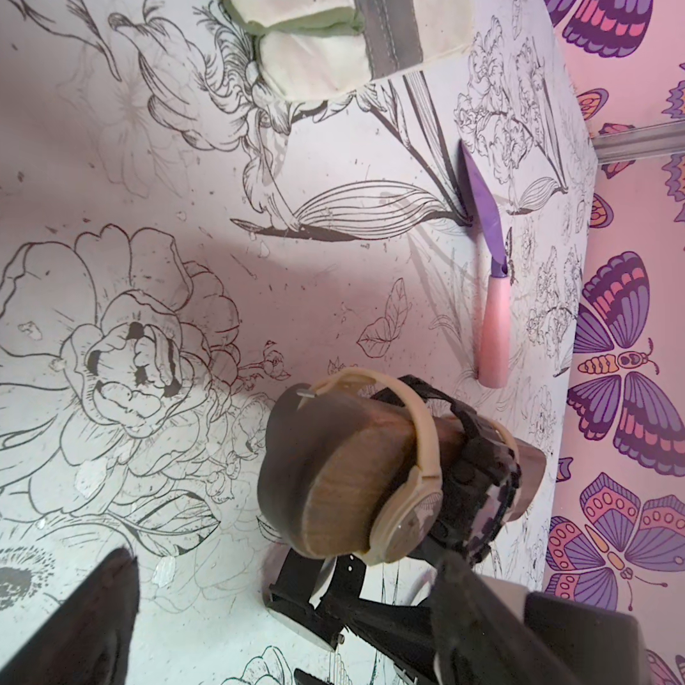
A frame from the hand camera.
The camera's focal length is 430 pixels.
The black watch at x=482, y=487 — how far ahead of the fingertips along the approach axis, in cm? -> Approx. 6.3 cm.
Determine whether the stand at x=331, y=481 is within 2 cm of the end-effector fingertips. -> no
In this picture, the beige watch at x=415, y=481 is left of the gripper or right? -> Right!
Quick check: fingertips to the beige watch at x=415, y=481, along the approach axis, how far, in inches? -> Approximately 1.7 in.
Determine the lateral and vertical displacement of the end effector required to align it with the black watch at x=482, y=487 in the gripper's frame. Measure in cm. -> The gripper should go 7.6 cm to the right and 4.0 cm down.
